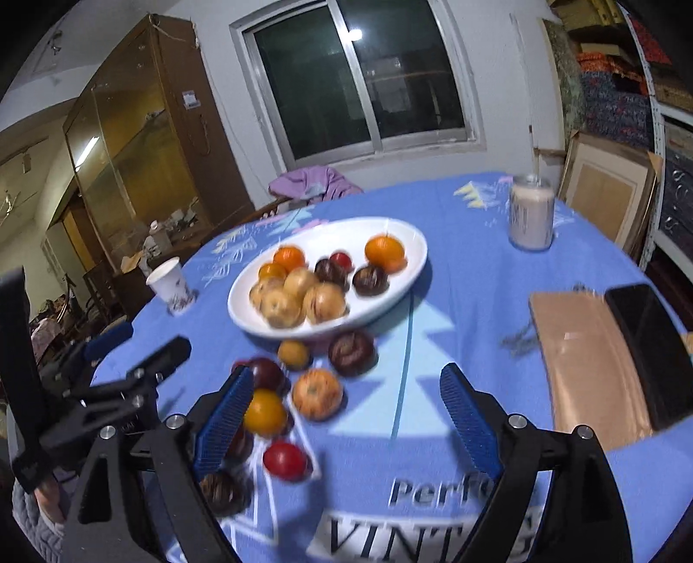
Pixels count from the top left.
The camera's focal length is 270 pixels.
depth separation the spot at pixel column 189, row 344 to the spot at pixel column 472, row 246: 17.5 centimeters.
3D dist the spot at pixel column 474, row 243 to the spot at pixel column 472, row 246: 0.9 centimeters.
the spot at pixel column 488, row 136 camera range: 106.8 centimeters.
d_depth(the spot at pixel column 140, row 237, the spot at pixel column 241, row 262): 99.2 centimeters.
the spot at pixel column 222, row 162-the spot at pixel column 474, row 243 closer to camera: The spot at pixel column 474, row 243.
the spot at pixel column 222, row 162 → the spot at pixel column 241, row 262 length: 109.8 centimeters.
